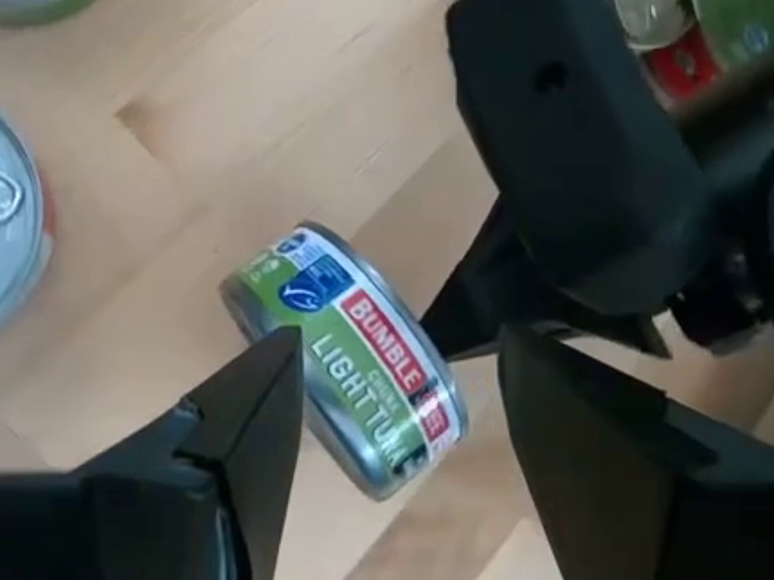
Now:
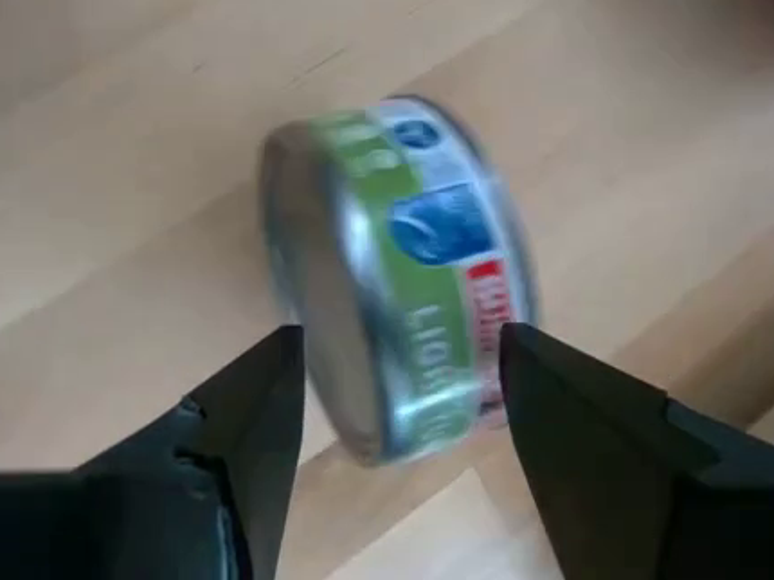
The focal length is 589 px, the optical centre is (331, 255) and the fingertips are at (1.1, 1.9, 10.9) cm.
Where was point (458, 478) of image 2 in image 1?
[512, 533]
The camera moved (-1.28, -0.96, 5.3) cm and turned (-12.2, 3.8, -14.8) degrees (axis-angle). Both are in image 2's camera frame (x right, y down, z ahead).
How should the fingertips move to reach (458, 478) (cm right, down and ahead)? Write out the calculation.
Same point in image 1: (512, 533)
Lens distortion: small
With the camera's turn undone = (512, 533) rotated by (12.2, -3.8, 14.8) degrees = (404, 418)
Disparity in y = 418 − 478 = -60 px
Pixels from centre = 418 − 255 = 163 px
Depth = (focal length × move down − pixels from centre × move ahead) ÷ disparity = (589 × (-0.96) − 163 × 5.3) ÷ (-60) = (-565.44 − 863.9) ÷ (-60) = -1429.34 ÷ (-60) = 23.8 cm
Right of the camera = (x − centre x) × depth ÷ focal length = (458 − 331) × 23.8 ÷ 589 = 5.1 cm
Down from the camera = (y − centre y) × depth ÷ focal length = (478 − 255) × 23.8 ÷ 589 = 9.0 cm
Offset = (right, down, depth) − fingertips = (5.1, 9.0, 23.8) − (1.1, 1.9, 10.9) = (4.0, 7.1, 12.9) cm
Would closing now pinch that exact spot? no
